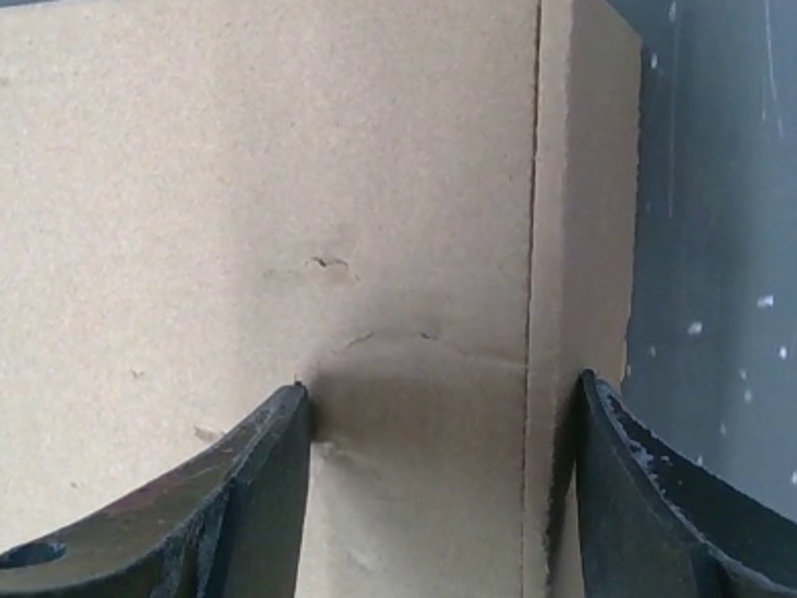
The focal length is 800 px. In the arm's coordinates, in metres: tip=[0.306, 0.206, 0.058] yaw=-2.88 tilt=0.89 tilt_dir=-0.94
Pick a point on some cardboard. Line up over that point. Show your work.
Cardboard: at (114, 217)
Where the gripper would land: (444, 398)
Error right in the picture ≈ -0.068 m
Error up in the picture ≈ 0.034 m
Picture right, in the arm's axes = (cos(yaw), sin(yaw)) = (cos(-2.88), sin(-2.88)) = (-0.966, -0.259)
Picture up, in the arm's axes = (-sin(yaw), cos(yaw)) = (0.259, -0.966)
Move = error right × picture right + error up × picture up = -0.068 × (-0.966, -0.259) + 0.034 × (0.259, -0.966) = (0.074, -0.015) m
Target = tip + move = (0.306, 0.206) + (0.074, -0.015) = (0.380, 0.191) m
Distance to move = √(0.074² + (-0.015)²) = 0.076 m
Lined up before the move (within 0.02 m)? 0.076 ≥ 0.02, so no
